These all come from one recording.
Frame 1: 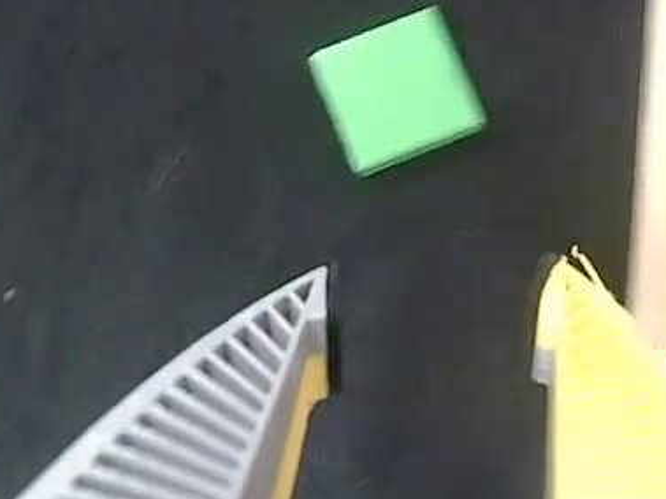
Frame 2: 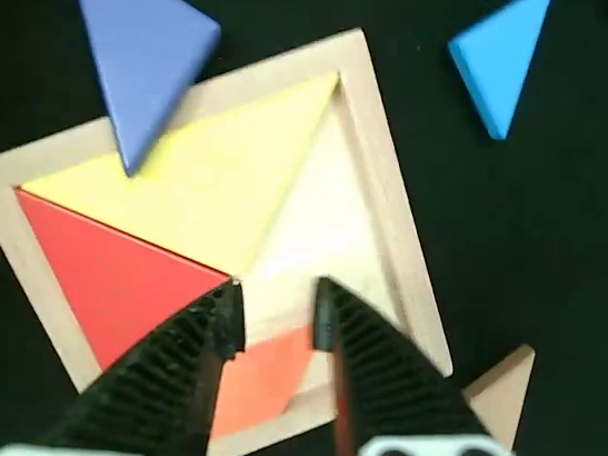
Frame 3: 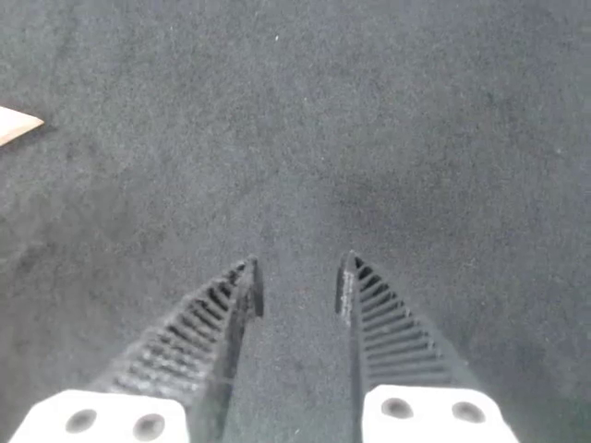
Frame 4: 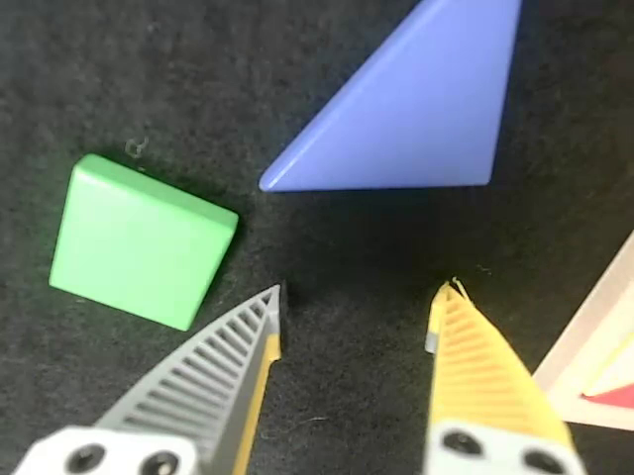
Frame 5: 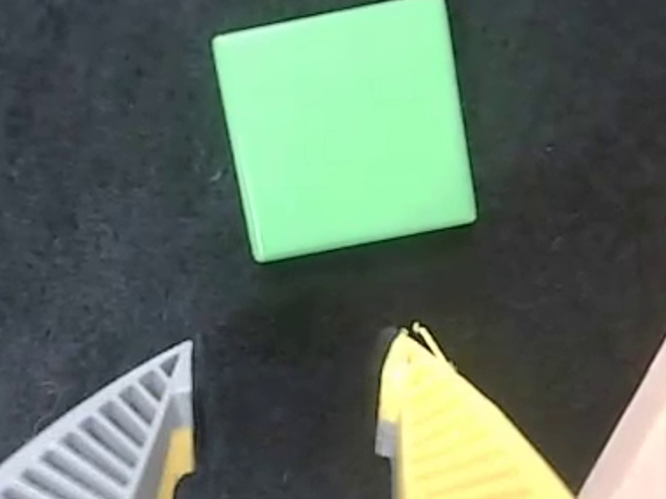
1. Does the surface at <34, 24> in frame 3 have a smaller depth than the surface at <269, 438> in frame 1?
No.
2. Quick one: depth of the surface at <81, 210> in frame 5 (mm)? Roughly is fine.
128 millimeters.
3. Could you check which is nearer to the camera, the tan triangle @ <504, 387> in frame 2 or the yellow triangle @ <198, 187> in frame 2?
The yellow triangle.
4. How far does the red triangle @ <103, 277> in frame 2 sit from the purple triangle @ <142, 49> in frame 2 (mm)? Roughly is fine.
72 millimeters.
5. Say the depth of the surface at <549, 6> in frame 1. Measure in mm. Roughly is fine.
211 millimeters.
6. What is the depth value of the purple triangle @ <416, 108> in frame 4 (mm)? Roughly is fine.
85 millimeters.
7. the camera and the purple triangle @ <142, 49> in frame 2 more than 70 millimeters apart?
Yes.
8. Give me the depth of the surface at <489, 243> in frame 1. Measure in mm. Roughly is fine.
209 millimeters.
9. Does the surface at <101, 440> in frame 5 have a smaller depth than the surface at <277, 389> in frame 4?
Yes.
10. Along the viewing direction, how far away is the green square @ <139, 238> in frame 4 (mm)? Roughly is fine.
102 millimeters.
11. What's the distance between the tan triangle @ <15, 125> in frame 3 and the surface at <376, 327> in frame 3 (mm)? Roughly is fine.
180 millimeters.
